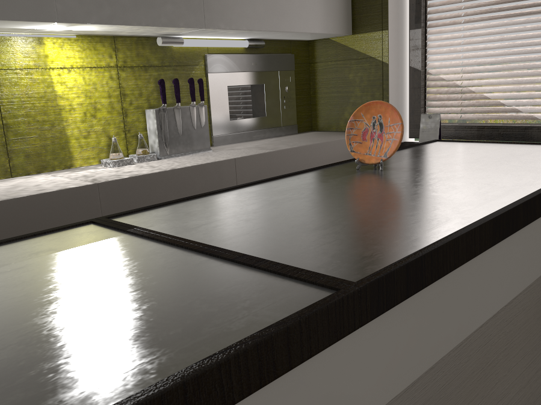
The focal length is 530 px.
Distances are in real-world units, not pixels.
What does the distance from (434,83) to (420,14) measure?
376mm

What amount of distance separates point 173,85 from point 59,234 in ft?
5.56

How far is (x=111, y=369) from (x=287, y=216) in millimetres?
588

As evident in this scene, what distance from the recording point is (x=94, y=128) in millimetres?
2322

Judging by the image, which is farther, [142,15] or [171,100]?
[171,100]

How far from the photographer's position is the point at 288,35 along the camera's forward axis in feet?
9.29

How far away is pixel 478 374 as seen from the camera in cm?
152

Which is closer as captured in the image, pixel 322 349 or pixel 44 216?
pixel 322 349

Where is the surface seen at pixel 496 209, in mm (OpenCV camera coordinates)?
(427, 13, 1006)

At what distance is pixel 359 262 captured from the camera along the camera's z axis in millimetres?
758

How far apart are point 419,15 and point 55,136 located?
1970 millimetres

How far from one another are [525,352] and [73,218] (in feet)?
5.26

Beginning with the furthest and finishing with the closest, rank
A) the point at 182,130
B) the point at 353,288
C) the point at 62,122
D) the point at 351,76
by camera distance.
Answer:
the point at 351,76 > the point at 182,130 > the point at 62,122 > the point at 353,288

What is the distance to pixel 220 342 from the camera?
1.78 feet

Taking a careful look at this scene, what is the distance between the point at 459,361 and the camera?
1.42m

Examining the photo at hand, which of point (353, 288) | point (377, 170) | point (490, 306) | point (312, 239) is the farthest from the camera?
point (377, 170)

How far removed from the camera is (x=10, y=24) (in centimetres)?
182

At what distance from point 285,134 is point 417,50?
34.3 inches

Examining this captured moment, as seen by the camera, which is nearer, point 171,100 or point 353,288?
point 353,288

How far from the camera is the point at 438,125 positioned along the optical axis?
9.13ft

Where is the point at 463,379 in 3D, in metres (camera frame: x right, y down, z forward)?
(0.53, 0.48, 1.45)

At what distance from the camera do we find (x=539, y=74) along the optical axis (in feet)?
8.40

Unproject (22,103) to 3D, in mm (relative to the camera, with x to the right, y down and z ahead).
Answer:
(-971, -388, 2096)
